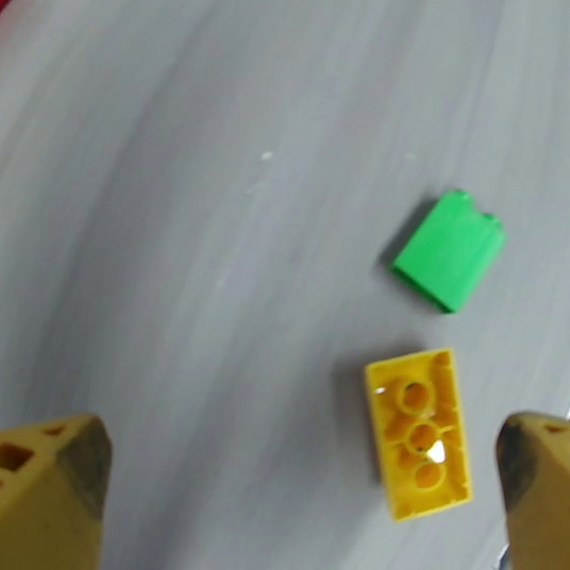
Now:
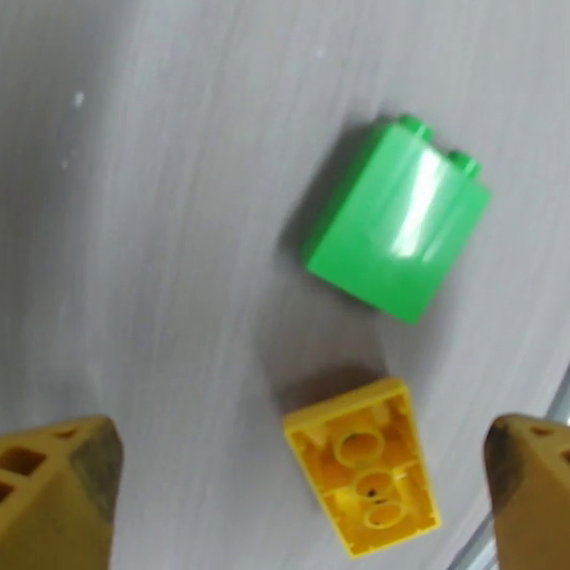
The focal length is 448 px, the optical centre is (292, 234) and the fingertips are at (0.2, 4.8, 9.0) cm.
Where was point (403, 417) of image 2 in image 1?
[449, 376]
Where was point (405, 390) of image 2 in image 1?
[451, 351]
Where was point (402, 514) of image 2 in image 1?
[441, 479]
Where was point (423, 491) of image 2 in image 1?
[460, 455]
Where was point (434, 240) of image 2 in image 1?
[472, 261]
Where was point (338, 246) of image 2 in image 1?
[414, 253]
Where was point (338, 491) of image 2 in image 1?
[395, 442]
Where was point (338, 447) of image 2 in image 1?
[401, 393]
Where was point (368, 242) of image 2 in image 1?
[432, 255]
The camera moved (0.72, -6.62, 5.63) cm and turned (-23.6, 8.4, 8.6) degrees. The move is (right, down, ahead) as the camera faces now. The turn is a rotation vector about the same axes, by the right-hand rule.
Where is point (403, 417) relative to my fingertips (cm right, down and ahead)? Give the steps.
Same point in image 1: (449, 376)
Lens distortion: small
Corrected for the turn = (449, 376) rotated by (23.6, -8.4, -8.6) degrees = (379, 167)
Disparity in y = 167 − 417 = -250 px
Pixels from centre = 167 − 234 = -67 px
Depth = (focal length × move down − pixels from centre × move ahead) / disparity = (448 × (-6.62) − (-67) × 5.63) / (-250) = (-2965.76 − (-377.21)) / (-250) = -2588.55 / (-250) = 10.4 cm
Right of the camera ≈ 2.8 cm
Down from the camera ≈ 4.7 cm
Offset = (right, down, depth) − fingertips = (2.8, 4.7, 10.4) − (0.2, 4.8, 9.0) = (2.6, -0.1, 1.4) cm
Is that point where the fingertips would close? maybe
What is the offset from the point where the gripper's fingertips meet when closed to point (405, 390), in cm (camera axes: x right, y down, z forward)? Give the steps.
Same point in image 1: (451, 351)
Lens distortion: small
Corrected for the turn = (451, 351) rotated by (23.6, -8.4, -8.6) degrees = (380, 144)
Disparity in y = 144 − 390 = -246 px
Pixels from centre = 144 − 234 = -90 px
Depth = (focal length × move down − pixels from centre × move ahead) / disparity = (448 × (-6.62) − (-90) × 5.63) / (-246) = (-2965.76 − (-506.7)) / (-246) = -2459.06 / (-246) = 10.0 cm
Right of the camera ≈ 2.7 cm
Down from the camera ≈ 3.8 cm
Offset = (right, down, depth) − fingertips = (2.7, 3.8, 10.0) − (0.2, 4.8, 9.0) = (2.5, -1.0, 1.0) cm
Is that point where the fingertips would close? maybe
